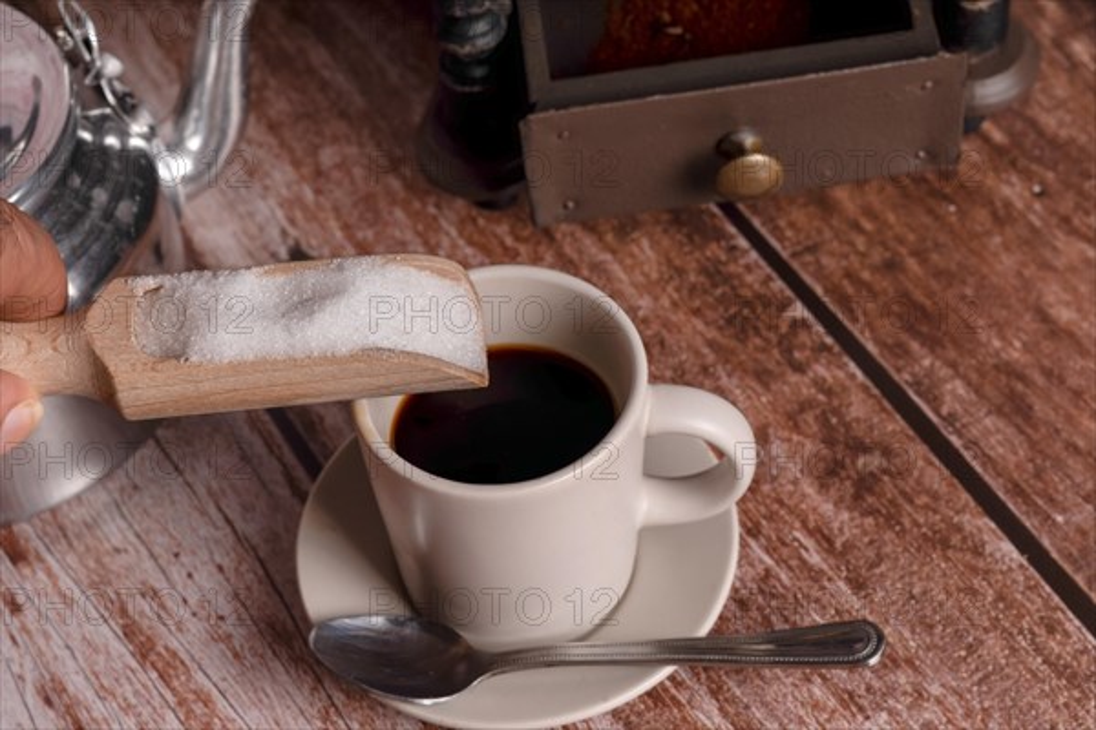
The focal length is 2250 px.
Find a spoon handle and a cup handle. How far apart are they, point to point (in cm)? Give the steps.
Spoon handle: at (722, 650), depth ≈ 57.4 cm
Cup handle: at (715, 433), depth ≈ 56.3 cm
Gap in the image plane ≈ 5.6 cm
Depth gap = 57.4 - 56.3 = 1.1 cm
Total distance = √(gap in the image plane² + depth gap²) = √(5.6² + 1.1²) = 5.7 cm
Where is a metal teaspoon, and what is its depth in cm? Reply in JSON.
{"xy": [463, 665], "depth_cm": 57.9}
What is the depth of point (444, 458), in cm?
57.3
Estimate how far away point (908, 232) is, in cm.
69.6
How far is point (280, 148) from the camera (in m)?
0.73
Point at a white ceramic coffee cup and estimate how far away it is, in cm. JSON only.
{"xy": [559, 511], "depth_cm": 54.7}
